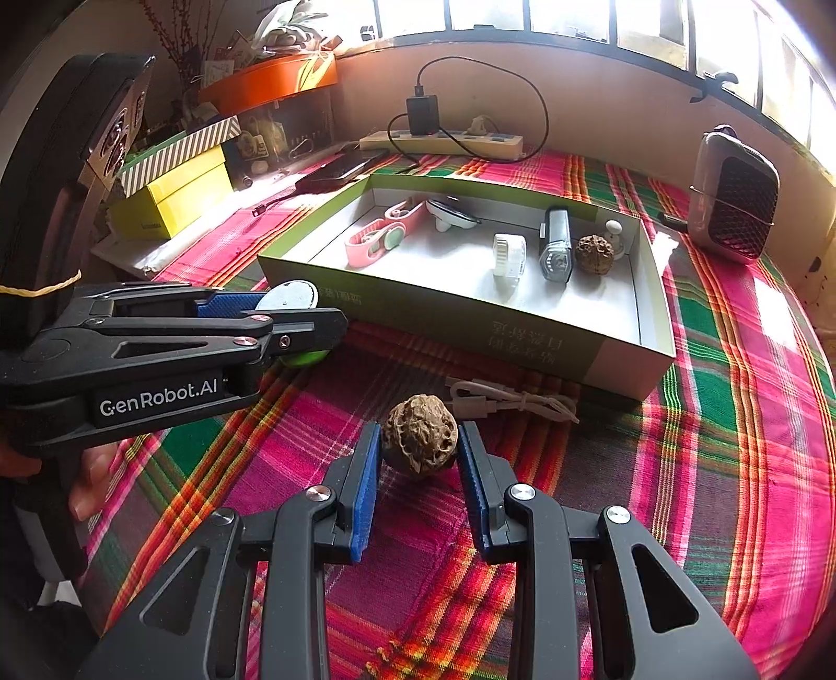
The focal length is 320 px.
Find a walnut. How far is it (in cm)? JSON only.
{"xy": [419, 430], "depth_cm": 10.4}
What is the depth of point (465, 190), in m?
0.240
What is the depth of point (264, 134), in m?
0.437
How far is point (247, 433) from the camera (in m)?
0.144
